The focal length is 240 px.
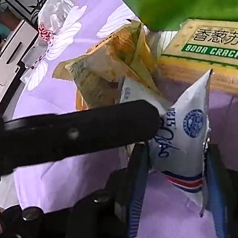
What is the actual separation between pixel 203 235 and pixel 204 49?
12.2 centimetres

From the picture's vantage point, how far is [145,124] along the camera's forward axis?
10.4 cm

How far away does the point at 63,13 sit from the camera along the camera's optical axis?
2.645 feet

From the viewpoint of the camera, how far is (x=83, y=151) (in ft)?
0.32

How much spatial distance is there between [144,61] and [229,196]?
139 mm

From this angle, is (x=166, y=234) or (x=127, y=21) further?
(x=127, y=21)

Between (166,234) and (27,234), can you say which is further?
(166,234)

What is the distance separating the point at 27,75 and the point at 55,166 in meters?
0.75

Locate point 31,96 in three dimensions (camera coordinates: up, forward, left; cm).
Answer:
(3.6, 40.2, 15.8)

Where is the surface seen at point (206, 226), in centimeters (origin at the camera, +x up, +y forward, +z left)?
(-6.1, 11.5, -4.5)

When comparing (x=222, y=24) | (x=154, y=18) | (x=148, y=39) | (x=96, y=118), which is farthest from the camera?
(x=148, y=39)

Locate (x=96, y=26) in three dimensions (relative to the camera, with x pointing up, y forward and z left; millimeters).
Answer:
(145, 359, 41)

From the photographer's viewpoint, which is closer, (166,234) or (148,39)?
(166,234)

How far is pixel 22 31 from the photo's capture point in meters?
1.94

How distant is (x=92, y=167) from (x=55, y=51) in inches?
11.60

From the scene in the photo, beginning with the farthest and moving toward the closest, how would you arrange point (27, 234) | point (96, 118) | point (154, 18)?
point (154, 18) > point (96, 118) > point (27, 234)

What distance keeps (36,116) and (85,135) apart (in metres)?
0.02

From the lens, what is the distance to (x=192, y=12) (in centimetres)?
17.5

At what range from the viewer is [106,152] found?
0.20 meters

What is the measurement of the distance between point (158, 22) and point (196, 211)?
18.3 cm

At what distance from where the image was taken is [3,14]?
6.356ft

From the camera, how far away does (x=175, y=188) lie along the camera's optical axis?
14.0 centimetres

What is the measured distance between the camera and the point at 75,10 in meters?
0.47
